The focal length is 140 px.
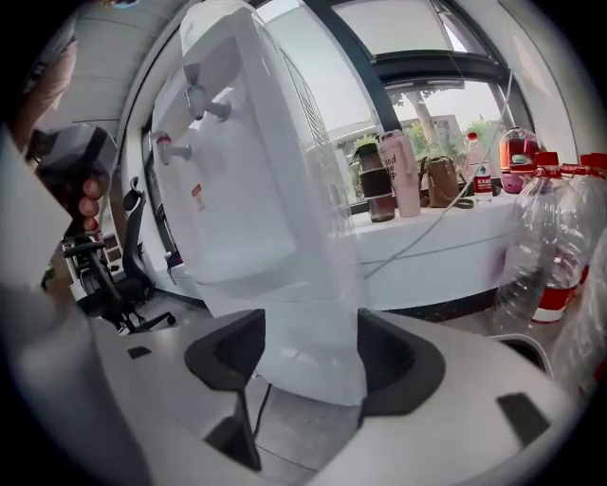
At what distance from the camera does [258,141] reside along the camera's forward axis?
0.415ft

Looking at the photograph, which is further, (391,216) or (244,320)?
(391,216)

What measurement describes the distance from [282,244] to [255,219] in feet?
0.147

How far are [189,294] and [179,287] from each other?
0.593 ft

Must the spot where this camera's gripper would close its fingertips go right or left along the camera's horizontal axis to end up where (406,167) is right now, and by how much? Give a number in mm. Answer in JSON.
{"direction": "right", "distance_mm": 289}

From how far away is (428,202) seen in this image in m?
0.419

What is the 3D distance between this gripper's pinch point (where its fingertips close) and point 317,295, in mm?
36

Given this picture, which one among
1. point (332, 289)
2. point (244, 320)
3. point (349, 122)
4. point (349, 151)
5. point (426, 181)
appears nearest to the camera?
point (244, 320)

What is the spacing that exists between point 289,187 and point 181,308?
1.640 m

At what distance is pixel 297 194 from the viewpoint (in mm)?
114

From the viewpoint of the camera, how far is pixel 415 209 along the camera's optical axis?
366mm

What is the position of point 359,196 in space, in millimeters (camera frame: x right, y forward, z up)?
(294, 723, 243)

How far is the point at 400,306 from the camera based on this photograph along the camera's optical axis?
406 millimetres

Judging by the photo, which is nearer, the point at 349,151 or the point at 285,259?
the point at 285,259

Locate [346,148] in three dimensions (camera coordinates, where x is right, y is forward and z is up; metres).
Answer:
(0.213, 0.645, 0.473)

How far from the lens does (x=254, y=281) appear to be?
0.164 meters

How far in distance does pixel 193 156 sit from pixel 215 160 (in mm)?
67

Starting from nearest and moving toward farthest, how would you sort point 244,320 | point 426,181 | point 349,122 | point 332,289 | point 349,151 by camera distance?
point 244,320 < point 332,289 < point 426,181 < point 349,122 < point 349,151

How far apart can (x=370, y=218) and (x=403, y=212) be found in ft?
0.396

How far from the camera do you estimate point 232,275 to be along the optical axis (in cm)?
18.3

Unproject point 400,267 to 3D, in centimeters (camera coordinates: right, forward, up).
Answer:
(28.0, 37.3, -7.5)

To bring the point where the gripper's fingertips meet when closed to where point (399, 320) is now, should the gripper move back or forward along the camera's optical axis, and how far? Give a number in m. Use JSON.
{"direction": "back", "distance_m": 0.046}

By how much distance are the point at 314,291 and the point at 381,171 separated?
420mm

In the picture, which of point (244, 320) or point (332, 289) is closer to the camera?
point (244, 320)

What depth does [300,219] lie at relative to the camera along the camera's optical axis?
0.118m

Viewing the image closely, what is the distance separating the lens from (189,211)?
217mm

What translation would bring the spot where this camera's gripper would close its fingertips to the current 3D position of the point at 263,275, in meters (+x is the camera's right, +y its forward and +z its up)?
(-0.040, 0.049, 0.015)
